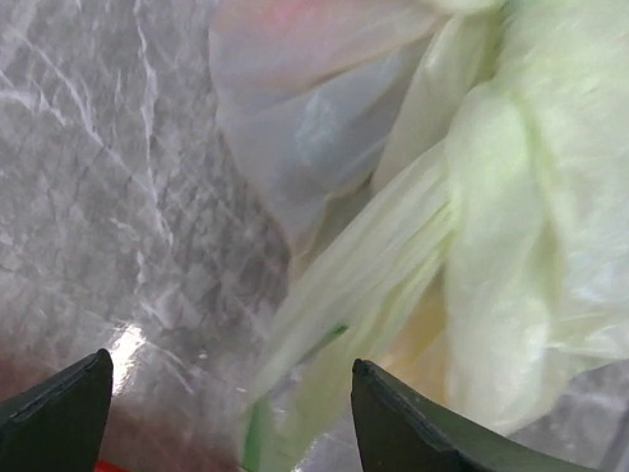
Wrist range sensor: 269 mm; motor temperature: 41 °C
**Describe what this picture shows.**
Two dark gripper fingers reach in from the bottom edge toward a crumpled, pale-green translucent bag lying on a grey surface with white veins.

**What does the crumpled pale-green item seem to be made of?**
It seems to be made of thin, translucent plastic.

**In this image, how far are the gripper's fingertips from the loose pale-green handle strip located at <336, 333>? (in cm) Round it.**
4

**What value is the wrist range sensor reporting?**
269 mm

